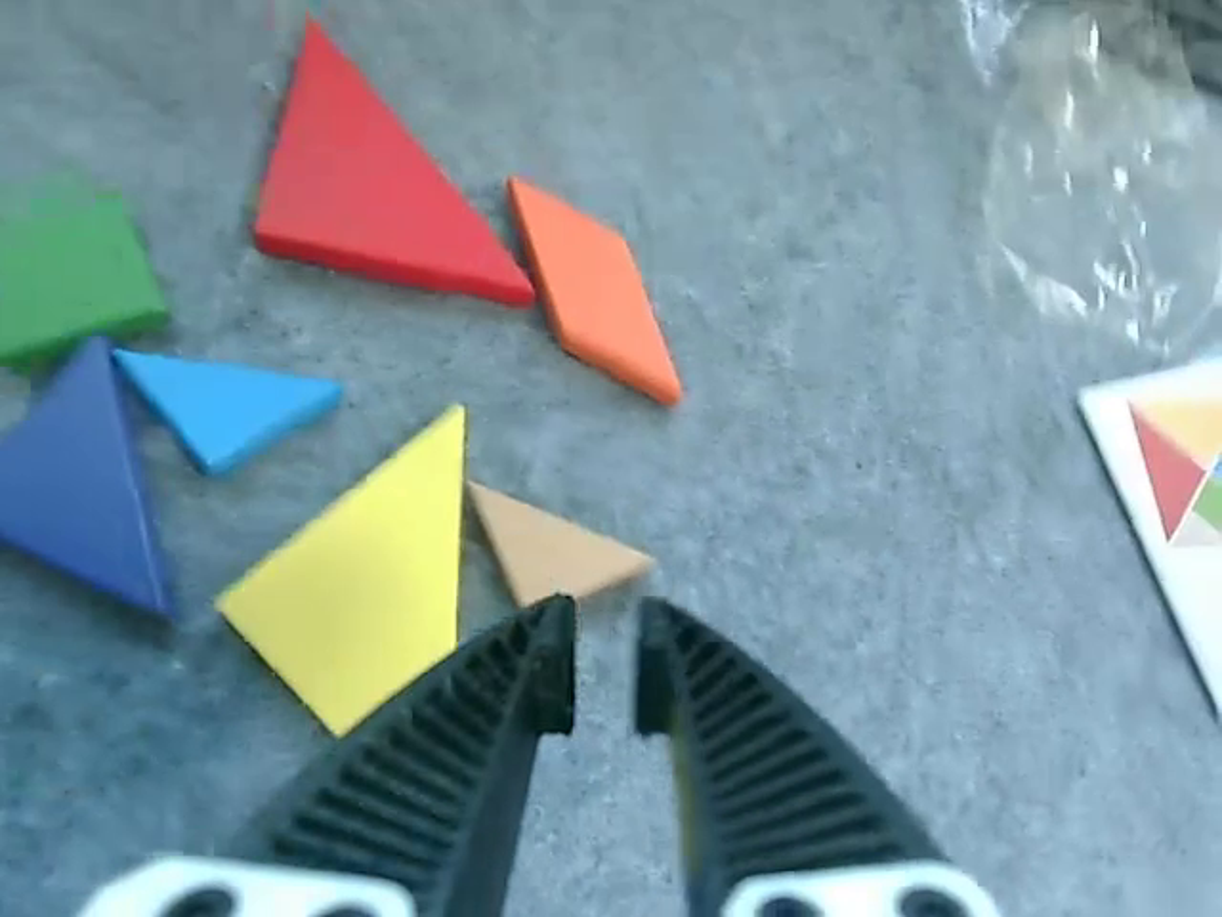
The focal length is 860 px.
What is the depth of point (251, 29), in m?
0.232
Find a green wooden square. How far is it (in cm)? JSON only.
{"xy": [79, 277], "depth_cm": 19.0}
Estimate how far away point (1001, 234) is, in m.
0.275
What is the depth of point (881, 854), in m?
0.080
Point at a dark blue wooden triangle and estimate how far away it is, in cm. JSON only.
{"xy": [73, 505], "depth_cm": 17.5}
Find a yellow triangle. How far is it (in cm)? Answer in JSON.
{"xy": [350, 610], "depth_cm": 18.2}
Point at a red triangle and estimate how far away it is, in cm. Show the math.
Position in the image: (354, 199)
Edge pixels: (303, 259), (428, 155)
Size in the image = √((428 - 303)² + (259 - 155)²) = 163 px
Actual size ≈ 4.2 cm
Depth = focal length · actual size / size in the image = 860 · 4.2 / 163 = 22.2 cm
